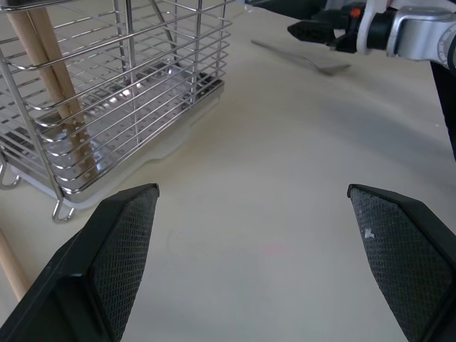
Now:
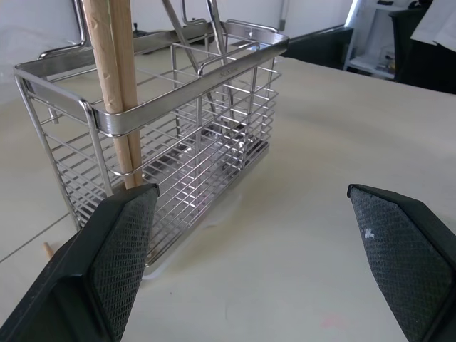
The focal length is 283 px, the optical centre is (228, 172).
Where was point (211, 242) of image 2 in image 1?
[154, 175]
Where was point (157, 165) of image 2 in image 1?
[98, 97]
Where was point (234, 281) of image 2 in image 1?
[174, 212]
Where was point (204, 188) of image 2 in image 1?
[149, 122]
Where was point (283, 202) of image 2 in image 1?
[234, 140]
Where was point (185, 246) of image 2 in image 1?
[125, 178]
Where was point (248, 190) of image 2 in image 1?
[198, 127]
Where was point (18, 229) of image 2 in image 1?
out of view
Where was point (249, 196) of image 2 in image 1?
[198, 133]
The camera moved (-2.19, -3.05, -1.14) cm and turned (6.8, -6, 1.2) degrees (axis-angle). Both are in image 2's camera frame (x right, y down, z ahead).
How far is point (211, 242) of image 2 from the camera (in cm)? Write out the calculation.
Match in image 1: (154, 175)
Lens distortion: small
Corrected for the turn = (154, 175) rotated by (-6.8, 6, -1.2) degrees = (185, 210)
Disparity in y = 210 - 242 = -32 px
Pixels from centre = 210 - 172 = 38 px
Depth = (focal length * move down - pixels from centre * move ahead) / disparity = (283 * (-3.05) - 38 * (-1.14)) / (-32) = (-863.15 - (-43.32)) / (-32) = -819.83 / (-32) = 25.6 cm
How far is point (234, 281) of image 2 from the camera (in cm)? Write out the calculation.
Match in image 1: (174, 212)
Lens distortion: small
Corrected for the turn = (174, 212) rotated by (-6.8, 6, -1.2) degrees = (205, 247)
Disparity in y = 247 - 281 = -34 px
Pixels from centre = 247 - 172 = 75 px
Depth = (focal length * move down - pixels from centre * move ahead) / disparity = (283 * (-3.05) - 75 * (-1.14)) / (-34) = (-863.15 - (-85.5)) / (-34) = -777.65 / (-34) = 22.9 cm
